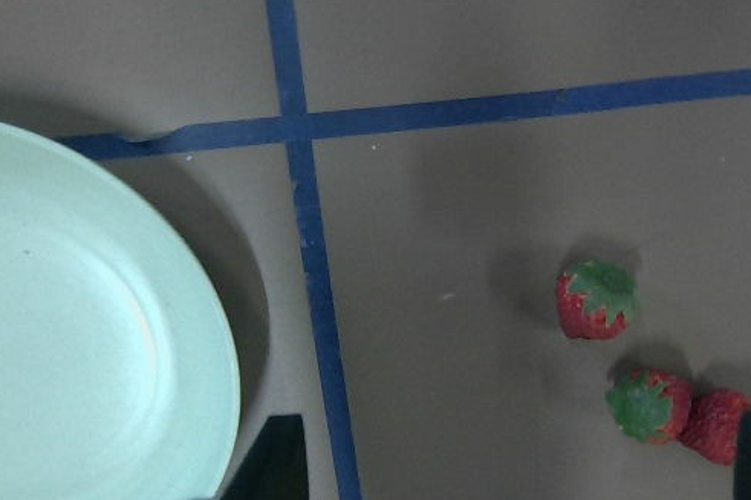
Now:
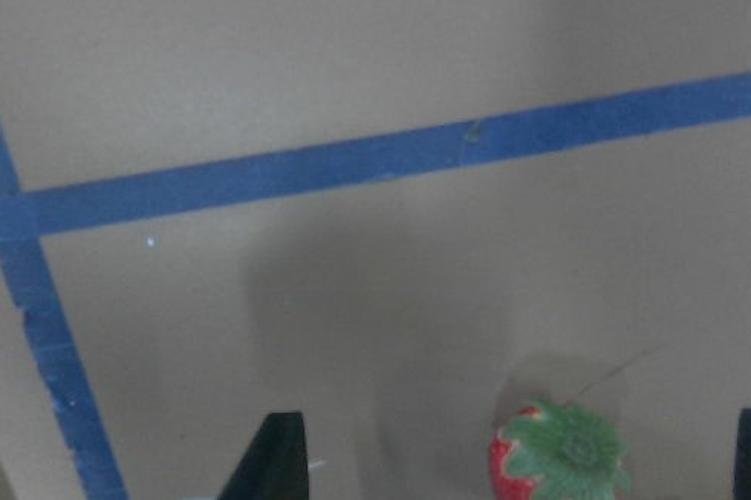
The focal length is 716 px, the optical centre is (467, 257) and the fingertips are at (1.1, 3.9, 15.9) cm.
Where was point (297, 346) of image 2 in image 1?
[449, 218]
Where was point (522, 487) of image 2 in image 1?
[578, 299]
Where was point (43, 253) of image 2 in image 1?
[312, 149]
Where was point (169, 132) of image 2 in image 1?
[392, 83]
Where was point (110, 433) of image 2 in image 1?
[331, 264]
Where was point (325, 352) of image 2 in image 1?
[464, 223]
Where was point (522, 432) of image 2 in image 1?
[579, 269]
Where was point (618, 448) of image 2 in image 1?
[635, 285]
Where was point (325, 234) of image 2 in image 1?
[472, 151]
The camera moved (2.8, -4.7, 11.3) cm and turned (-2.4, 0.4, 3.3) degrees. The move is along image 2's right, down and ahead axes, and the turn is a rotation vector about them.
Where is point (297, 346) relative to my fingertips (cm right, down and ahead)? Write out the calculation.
In image 1: (449, 218)
Lens distortion: small
With the camera's turn undone = (449, 218) rotated by (2.4, -0.4, -3.3) degrees = (441, 189)
Disparity in y = 189 - 346 = -157 px
Pixels from centre = 189 - 257 = -68 px
Depth = (focal length · move down - pixels from centre · move ahead) / disparity = (716 · (-4.7) - (-68) · 11.3) / (-157) = (-3365.2 - (-768.4)) / (-157) = -2596.8 / (-157) = 16.5 cm
Right of the camera = (x - centre x) · depth / focal length = (297 - 467) · 16.5 / 716 = -3.9 cm
Down from the camera = (y - centre y) · depth / focal length = (346 - 257) · 16.5 / 716 = 2.1 cm
From the fingertips = (right, down, depth) - fingertips = (-3.9, 2.1, 16.5) - (1.1, 3.9, 15.9) = (-5.0, -1.8, 0.6) cm
Would closing now pinch that exact spot? no
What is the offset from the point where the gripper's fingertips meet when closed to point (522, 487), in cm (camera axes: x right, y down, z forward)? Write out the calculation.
In image 1: (578, 299)
Lens distortion: small
With the camera's turn undone = (578, 299) rotated by (2.4, -0.4, -3.3) degrees = (574, 263)
Disparity in y = 263 - 487 = -224 px
Pixels from centre = 263 - 257 = 6 px
Depth = (focal length · move down - pixels from centre · move ahead) / disparity = (716 · (-4.7) - 6 · 11.3) / (-224) = (-3365.2 - 67.8) / (-224) = -3433 / (-224) = 15.3 cm
Right of the camera = (x - centre x) · depth / focal length = (522 - 467) · 15.3 / 716 = 1.2 cm
Down from the camera = (y - centre y) · depth / focal length = (487 - 257) · 15.3 / 716 = 4.9 cm
From the fingertips = (right, down, depth) - fingertips = (1.2, 4.9, 15.3) - (1.1, 3.9, 15.9) = (0.1, 1.0, -0.6) cm
Would closing now pinch that exact spot? yes
